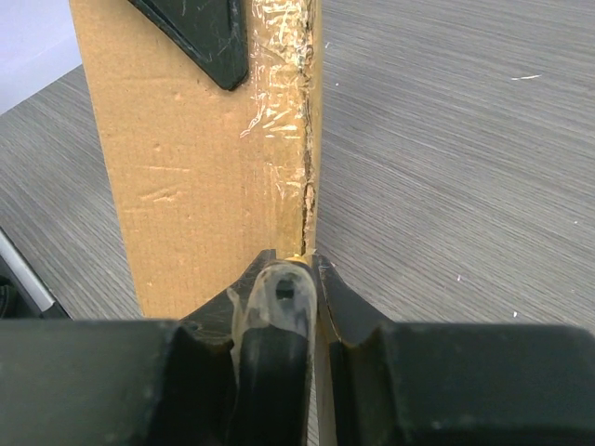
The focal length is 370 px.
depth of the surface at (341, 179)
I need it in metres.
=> The depth is 0.264 metres.
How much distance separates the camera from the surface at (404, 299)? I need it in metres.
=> I'd say 0.211 metres.
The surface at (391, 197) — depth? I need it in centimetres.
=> Looks like 25.0 centimetres.
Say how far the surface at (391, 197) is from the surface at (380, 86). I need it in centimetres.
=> Roughly 11.7 centimetres in a straight line.
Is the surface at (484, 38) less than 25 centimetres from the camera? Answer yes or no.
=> No
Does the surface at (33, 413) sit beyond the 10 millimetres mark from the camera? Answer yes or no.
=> Yes
